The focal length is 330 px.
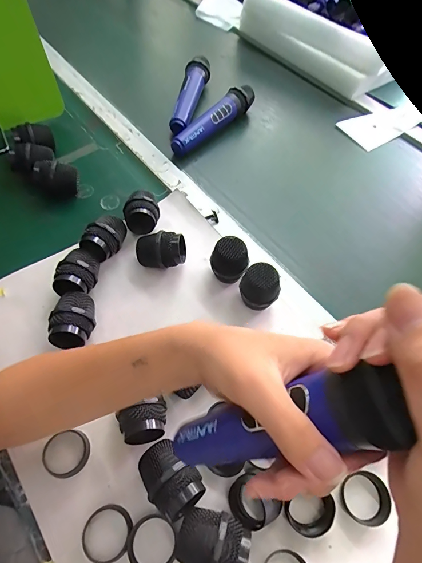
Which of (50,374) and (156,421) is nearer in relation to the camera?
(50,374)

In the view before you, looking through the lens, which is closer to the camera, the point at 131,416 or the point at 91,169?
the point at 131,416

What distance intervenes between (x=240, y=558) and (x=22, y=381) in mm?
230

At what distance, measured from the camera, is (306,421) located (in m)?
0.16

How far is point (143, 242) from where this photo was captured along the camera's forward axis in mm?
417

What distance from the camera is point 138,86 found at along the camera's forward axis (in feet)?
3.45

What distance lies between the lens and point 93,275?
0.41 metres

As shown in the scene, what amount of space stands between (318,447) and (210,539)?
182 millimetres

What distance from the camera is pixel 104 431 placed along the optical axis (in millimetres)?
348

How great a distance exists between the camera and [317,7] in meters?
0.73

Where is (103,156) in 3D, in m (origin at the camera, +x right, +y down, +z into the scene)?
(-0.186, -0.217, 0.578)

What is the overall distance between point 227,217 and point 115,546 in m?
0.41

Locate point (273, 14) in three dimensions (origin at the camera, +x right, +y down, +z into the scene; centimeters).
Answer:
(13.7, -58.7, 73.1)

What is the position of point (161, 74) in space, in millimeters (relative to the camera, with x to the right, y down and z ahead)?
(-161, -674, 1082)

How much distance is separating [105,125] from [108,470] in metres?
0.55

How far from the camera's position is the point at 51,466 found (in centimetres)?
32.8

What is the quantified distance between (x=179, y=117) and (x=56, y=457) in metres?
0.55

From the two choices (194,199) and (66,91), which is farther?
(66,91)

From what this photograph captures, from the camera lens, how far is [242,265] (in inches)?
16.24

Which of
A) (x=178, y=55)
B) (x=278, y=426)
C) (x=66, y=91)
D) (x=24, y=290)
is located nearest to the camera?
(x=278, y=426)

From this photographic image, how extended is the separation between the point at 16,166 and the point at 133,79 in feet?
2.27

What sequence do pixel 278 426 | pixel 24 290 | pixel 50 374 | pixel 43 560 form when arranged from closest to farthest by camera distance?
1. pixel 278 426
2. pixel 50 374
3. pixel 43 560
4. pixel 24 290

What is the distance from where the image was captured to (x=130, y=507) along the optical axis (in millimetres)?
317
